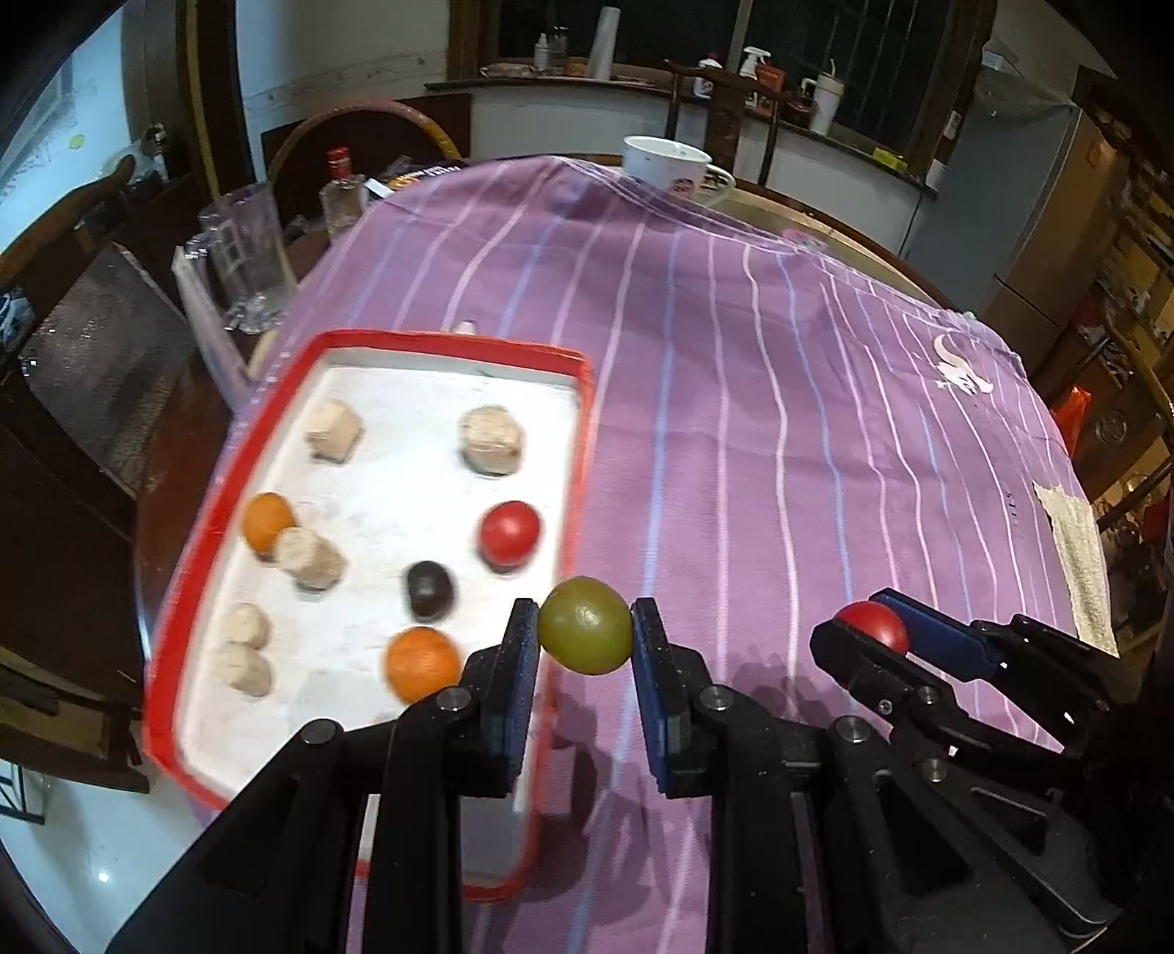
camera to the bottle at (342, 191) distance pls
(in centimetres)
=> Around 39.9 cm.
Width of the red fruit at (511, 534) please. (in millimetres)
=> It's about 30 mm across.
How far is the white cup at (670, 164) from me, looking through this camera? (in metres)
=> The depth is 0.384 m.
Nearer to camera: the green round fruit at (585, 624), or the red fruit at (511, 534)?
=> It looks like the green round fruit is nearer.
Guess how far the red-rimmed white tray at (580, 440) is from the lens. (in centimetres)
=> It's about 25.1 cm away.
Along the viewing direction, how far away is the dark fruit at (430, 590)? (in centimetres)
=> Looks like 19.2 cm.
